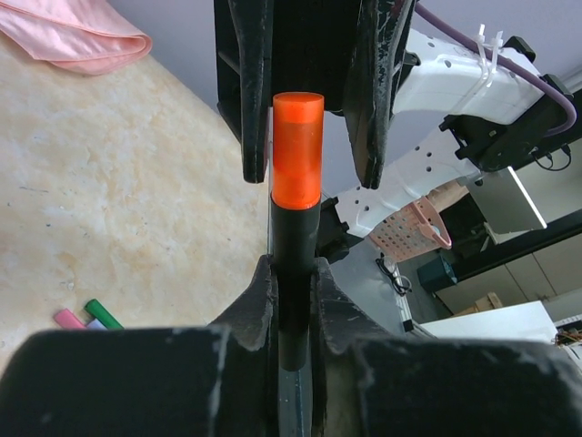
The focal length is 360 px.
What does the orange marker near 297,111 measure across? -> 1.4 cm.
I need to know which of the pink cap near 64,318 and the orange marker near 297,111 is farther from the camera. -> The pink cap.
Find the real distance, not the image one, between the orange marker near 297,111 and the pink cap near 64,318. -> 31.0 cm.
